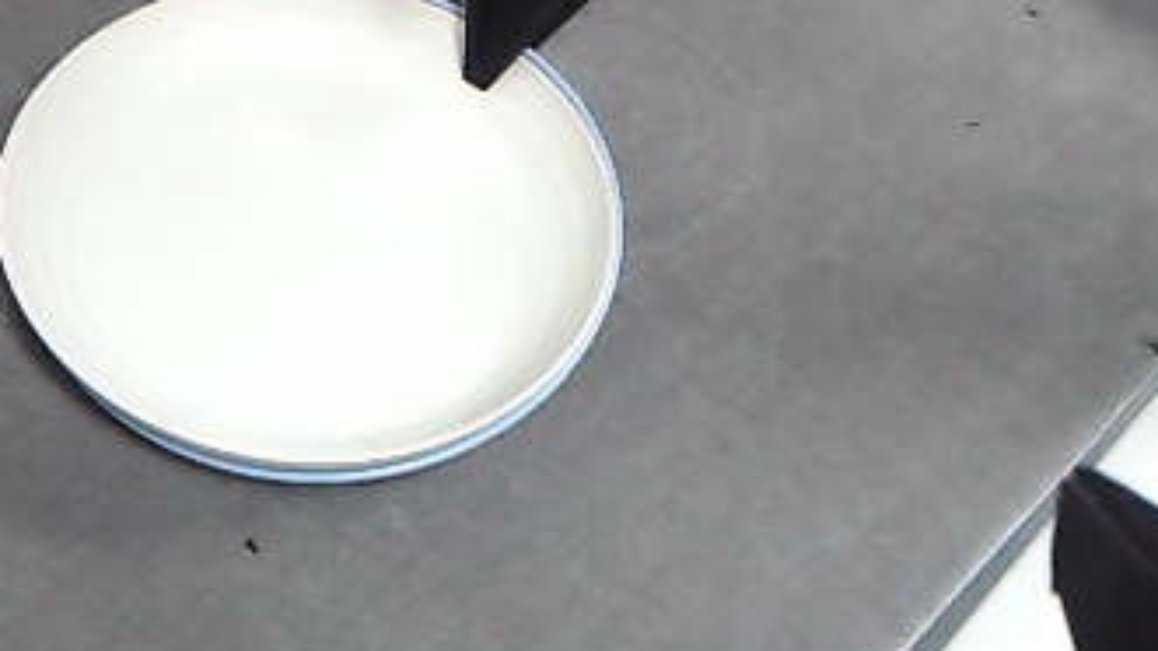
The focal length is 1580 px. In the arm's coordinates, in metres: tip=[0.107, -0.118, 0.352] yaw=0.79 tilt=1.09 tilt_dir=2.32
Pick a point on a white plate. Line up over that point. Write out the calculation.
White plate: at (292, 211)
Spot straight below the gripper: below the picture
Error right in the picture ~ -0.042 m
Error up in the picture ~ 0.292 m
Picture right, in the arm's axes = (cos(yaw), sin(yaw)) = (cos(0.79), sin(0.79)) = (0.704, 0.710)
Picture up, in the arm's axes = (-sin(yaw), cos(yaw)) = (-0.710, 0.704)
Move = error right * picture right + error up * picture up = -0.042 * (0.704, 0.710) + 0.292 * (-0.710, 0.704) = (-0.237, 0.176) m
Target = tip + move = (0.107, -0.118) + (-0.237, 0.176) = (-0.130, 0.058) m
Distance to move = sqrt((-0.237)**2 + 0.176**2) = 0.295 m
Already lined up (within 0.02 m)? 0.295 >= 0.02, so no
